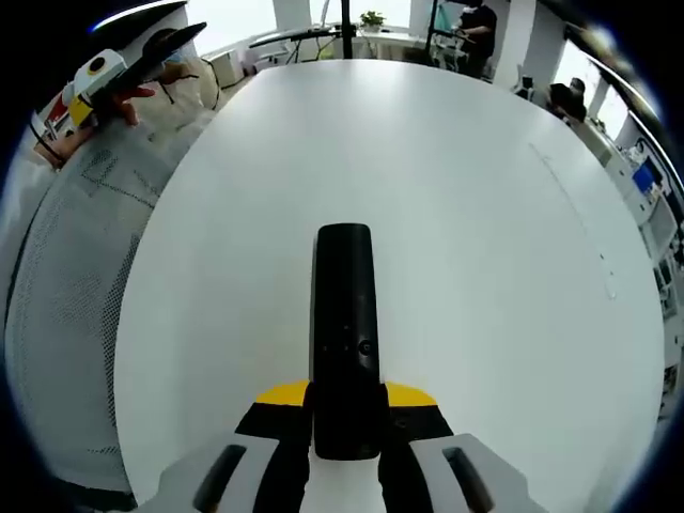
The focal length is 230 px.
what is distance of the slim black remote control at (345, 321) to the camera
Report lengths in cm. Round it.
13 centimeters
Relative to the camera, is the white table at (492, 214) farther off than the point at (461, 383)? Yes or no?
yes
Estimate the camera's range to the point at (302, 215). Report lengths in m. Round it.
0.18 meters
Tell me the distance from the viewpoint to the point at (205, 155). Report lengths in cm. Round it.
24 centimeters
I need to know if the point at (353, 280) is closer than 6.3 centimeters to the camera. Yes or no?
no
